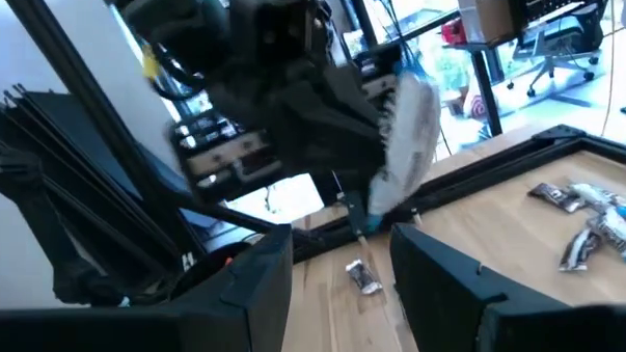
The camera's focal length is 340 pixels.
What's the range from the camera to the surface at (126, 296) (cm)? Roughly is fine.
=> About 73 cm.
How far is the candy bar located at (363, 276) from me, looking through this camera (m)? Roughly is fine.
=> Looks like 0.52 m.
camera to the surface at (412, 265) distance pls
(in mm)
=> I'd say 87 mm.
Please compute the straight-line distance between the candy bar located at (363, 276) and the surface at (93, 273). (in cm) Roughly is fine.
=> About 57 cm.
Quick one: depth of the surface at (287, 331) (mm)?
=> About 502 mm from the camera.
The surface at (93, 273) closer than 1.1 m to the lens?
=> yes
